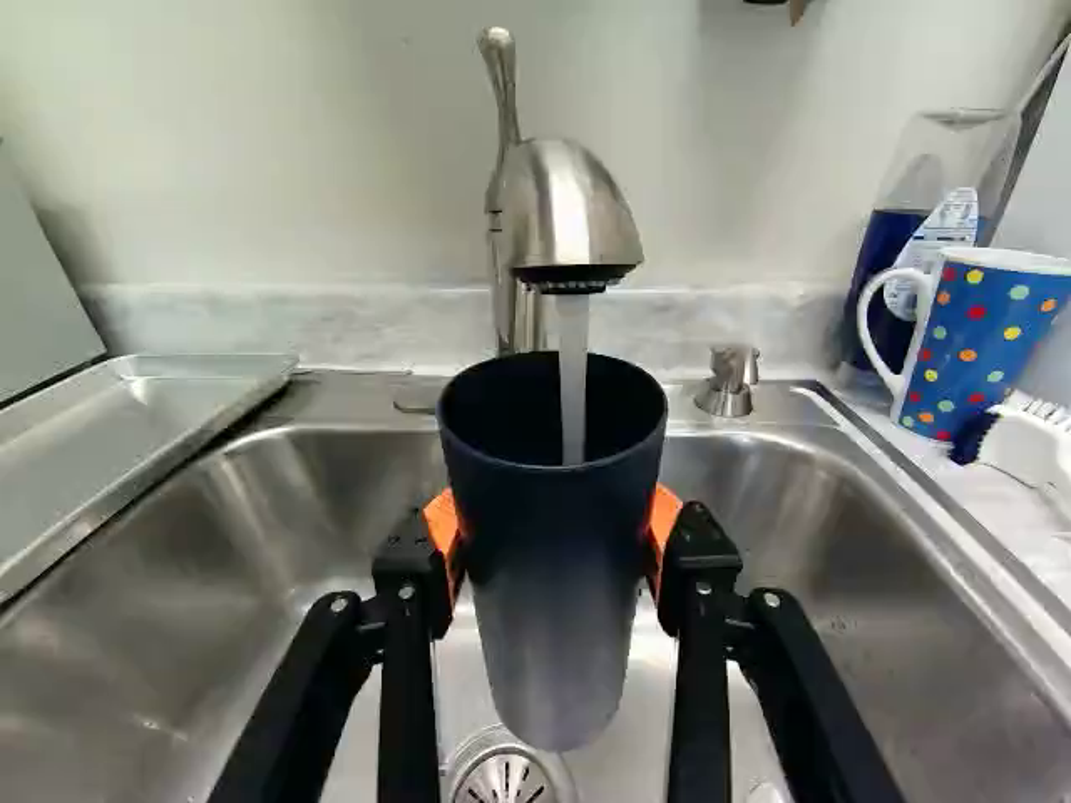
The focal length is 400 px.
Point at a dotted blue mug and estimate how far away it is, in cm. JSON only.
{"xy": [991, 305], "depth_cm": 27.4}
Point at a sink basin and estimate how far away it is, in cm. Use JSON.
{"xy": [143, 648], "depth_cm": 27.8}
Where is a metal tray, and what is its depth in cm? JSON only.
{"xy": [91, 442], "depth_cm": 37.3}
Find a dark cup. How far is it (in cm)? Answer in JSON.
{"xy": [556, 531], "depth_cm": 10.1}
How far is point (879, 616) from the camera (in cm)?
27.5
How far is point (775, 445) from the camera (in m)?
0.342
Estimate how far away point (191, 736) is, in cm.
30.2
